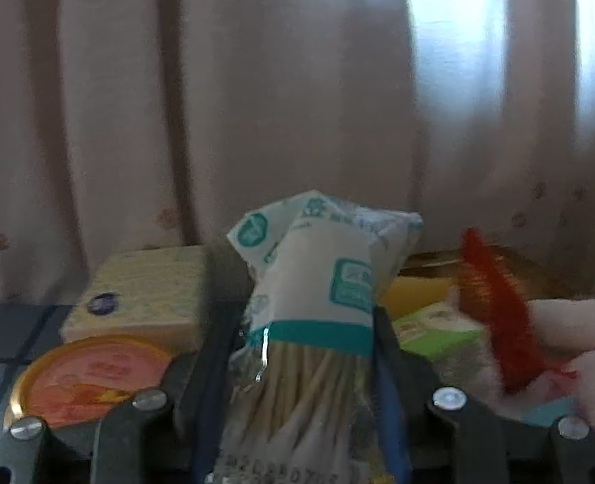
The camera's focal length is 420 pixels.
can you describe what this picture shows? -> a gripper is holding a clear and white plastic pack of thin sticks that look like cotton swabs, with a box, a round reddish container and other colorful items behind it in front of a curtain.
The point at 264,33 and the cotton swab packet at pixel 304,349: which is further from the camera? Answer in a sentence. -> Of the two, the point at 264,33 and the cotton swab packet at pixel 304,349, the farther is the point at 264,33.
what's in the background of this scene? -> there's a pale curtain hanging across the back, with some light coming through on the right.
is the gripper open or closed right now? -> closed around a pack
